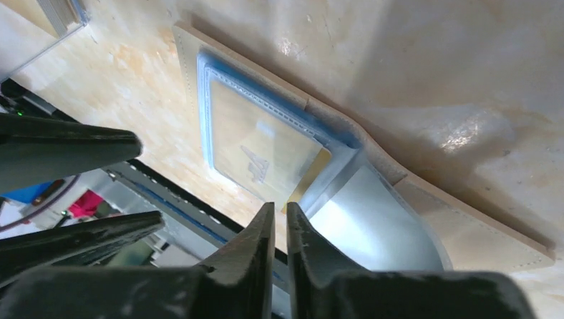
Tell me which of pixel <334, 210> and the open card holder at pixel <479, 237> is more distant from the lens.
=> pixel <334, 210>
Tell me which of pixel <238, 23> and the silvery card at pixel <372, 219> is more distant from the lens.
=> the silvery card at pixel <372, 219>
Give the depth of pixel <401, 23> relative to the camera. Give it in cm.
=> Maybe 7.6 cm.
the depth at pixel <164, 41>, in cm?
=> Pixel <164, 41> sits about 13.9 cm away.
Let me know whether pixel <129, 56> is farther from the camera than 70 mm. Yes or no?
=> yes
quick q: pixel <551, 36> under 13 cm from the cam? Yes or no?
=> yes
